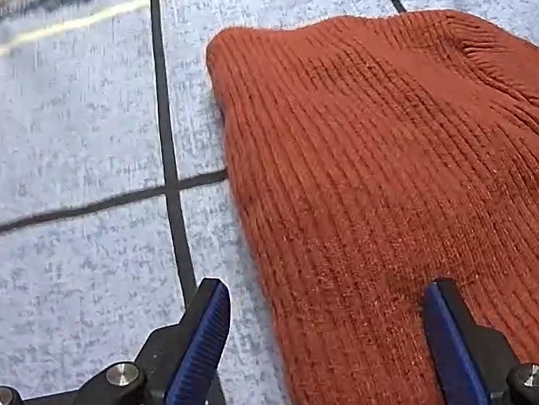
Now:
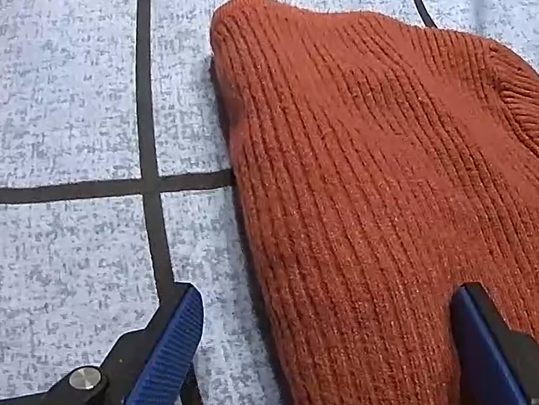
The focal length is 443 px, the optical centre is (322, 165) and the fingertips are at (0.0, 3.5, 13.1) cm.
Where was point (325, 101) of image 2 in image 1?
[295, 94]
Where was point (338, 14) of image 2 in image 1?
[309, 26]
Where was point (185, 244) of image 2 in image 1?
[198, 224]
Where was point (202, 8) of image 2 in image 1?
[205, 53]
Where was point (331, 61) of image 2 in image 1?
[297, 61]
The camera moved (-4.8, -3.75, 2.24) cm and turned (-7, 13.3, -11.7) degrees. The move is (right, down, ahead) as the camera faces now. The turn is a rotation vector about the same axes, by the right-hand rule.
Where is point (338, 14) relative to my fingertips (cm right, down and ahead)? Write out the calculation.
Same point in image 1: (309, 26)
Lens distortion: small
Without the rotation = (309, 26) rotated by (7, -13.3, 11.7) degrees = (238, -52)
Disparity in x = 238 - 338 = -100 px
Pixels from centre = 238 - 322 = -84 px
Depth = (focal length * move right - pixels from centre * move ahead) / disparity = (443 * (-4.8) - (-84) * 2.24) / (-100) = (-2126.4 - (-188.16)) / (-100) = -1938.24 / (-100) = 19.4 cm
Right of the camera: about 0.7 cm
Down from the camera: about -6.9 cm
From the fingertips = (right, down, depth) - fingertips = (0.7, -6.9, 19.4) - (0.0, 3.5, 13.1) = (0.7, -10.4, 6.3) cm
If I closed now, would that point be between the fingertips? no
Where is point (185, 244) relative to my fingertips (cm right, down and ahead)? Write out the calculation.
Same point in image 1: (198, 224)
Lens distortion: small
Without the rotation = (198, 224) rotated by (7, -13.3, 11.7) degrees = (74, 133)
Disparity in x = 74 - 185 = -111 px
Pixels from centre = 74 - 322 = -248 px
Depth = (focal length * move right - pixels from centre * move ahead) / disparity = (443 * (-4.8) - (-248) * 2.24) / (-111) = (-2126.4 - (-555.52)) / (-111) = -1570.88 / (-111) = 14.2 cm
Right of the camera: about -4.6 cm
Down from the camera: about 2.6 cm
From the fingertips = (right, down, depth) - fingertips = (-4.6, 2.6, 14.2) - (0.0, 3.5, 13.1) = (-4.6, -0.9, 1.1) cm
If I closed now, would that point be between the fingertips? maybe
